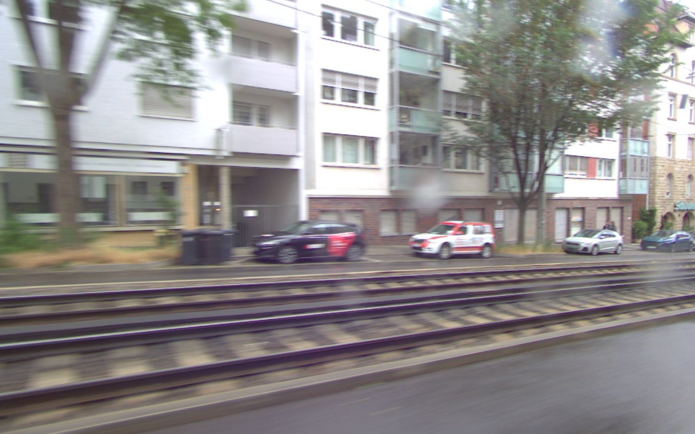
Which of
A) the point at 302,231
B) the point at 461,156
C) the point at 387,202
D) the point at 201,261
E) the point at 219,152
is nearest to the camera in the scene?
the point at 201,261

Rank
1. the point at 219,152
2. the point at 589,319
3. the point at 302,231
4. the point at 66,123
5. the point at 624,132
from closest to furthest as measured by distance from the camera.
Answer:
the point at 589,319 < the point at 66,123 < the point at 302,231 < the point at 219,152 < the point at 624,132

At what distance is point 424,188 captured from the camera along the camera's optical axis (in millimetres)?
23619

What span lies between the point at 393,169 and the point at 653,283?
1234cm

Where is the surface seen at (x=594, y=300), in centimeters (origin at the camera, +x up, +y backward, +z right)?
(-169, -904, 521)

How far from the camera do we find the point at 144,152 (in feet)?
53.1

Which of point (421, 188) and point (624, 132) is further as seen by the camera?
point (624, 132)

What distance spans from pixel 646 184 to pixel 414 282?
36.0 meters

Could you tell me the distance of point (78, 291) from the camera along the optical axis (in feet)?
23.6

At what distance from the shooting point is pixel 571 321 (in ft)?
22.0

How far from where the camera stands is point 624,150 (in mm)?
33069

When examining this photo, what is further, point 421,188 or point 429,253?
point 421,188

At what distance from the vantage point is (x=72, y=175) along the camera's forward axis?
11.7m

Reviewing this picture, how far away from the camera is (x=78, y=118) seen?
14933mm

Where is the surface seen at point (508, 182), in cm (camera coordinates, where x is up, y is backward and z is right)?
(171, -2226, 832)

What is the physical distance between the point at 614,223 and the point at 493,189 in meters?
10.6

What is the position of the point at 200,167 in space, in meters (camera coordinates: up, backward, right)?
(2.44, -21.95, -7.53)

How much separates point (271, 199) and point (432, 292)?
1488 cm

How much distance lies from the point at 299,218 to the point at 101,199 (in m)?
12.7

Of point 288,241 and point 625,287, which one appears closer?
point 625,287

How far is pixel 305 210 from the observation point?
1998cm

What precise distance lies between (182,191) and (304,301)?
1191 centimetres

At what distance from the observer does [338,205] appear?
20869mm
